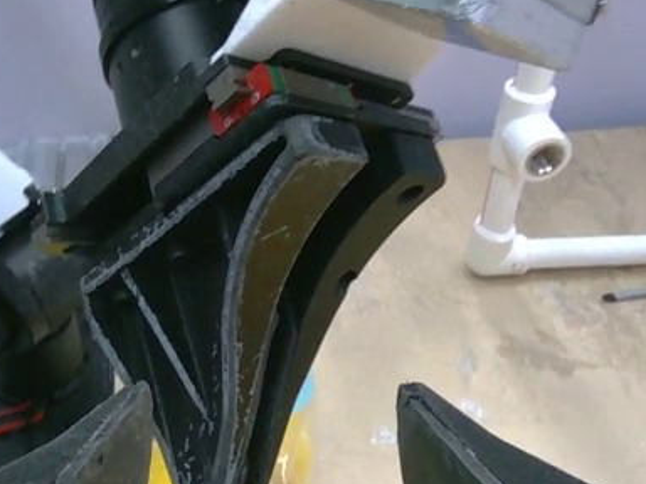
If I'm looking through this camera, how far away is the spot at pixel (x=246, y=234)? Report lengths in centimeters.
16.9 centimetres
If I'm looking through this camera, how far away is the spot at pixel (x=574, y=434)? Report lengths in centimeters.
50.9 centimetres
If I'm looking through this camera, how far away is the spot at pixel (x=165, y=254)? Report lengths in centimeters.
19.7 centimetres
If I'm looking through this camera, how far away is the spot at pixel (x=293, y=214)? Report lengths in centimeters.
17.1 centimetres
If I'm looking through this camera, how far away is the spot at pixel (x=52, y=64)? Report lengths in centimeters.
66.2 centimetres
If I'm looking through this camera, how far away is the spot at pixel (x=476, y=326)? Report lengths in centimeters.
57.7 centimetres
